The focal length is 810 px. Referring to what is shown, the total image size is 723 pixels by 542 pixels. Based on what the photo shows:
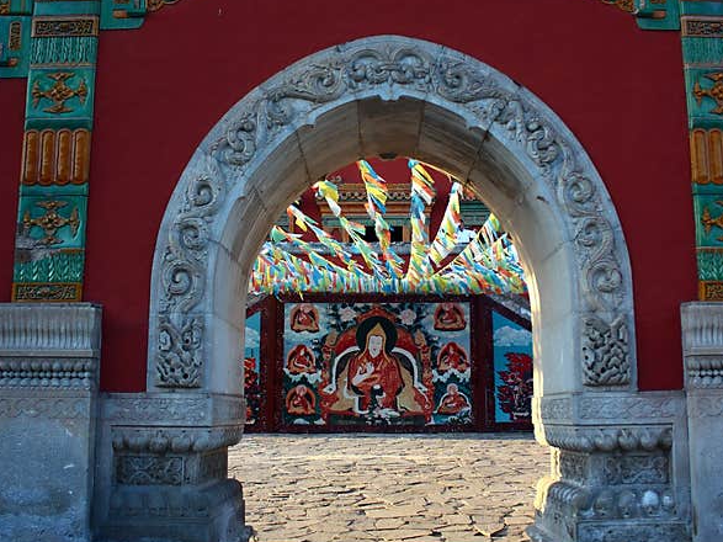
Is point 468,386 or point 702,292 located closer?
point 702,292

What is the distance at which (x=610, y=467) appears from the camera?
14.6 feet

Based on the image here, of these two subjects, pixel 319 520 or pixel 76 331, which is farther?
pixel 319 520

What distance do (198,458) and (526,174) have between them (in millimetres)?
2515

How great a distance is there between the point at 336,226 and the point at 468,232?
3524mm

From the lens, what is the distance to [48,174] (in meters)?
4.75

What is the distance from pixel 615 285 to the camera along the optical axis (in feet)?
15.0

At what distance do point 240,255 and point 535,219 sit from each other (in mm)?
1878

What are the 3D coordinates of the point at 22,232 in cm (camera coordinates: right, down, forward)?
(-195, -22, 470)

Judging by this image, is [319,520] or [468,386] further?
[468,386]

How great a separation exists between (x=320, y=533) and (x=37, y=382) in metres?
3.14

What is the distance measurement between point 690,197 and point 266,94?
2570mm

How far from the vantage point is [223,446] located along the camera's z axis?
498 centimetres

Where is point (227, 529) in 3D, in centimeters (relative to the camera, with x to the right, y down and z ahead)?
(-80, 154, 481)

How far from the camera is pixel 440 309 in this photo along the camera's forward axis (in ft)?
59.5

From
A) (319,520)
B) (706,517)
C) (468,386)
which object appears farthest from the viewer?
(468,386)

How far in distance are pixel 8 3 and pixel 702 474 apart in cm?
489

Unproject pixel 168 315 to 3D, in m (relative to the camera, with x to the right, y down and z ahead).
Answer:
(-1.09, 0.25, 4.56)

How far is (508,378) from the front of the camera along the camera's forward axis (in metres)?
17.9

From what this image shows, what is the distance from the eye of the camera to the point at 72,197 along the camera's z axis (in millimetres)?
4725

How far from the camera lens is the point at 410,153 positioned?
5731mm

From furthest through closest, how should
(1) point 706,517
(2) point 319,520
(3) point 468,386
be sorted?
(3) point 468,386 > (2) point 319,520 > (1) point 706,517

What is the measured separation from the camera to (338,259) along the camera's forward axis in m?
18.7
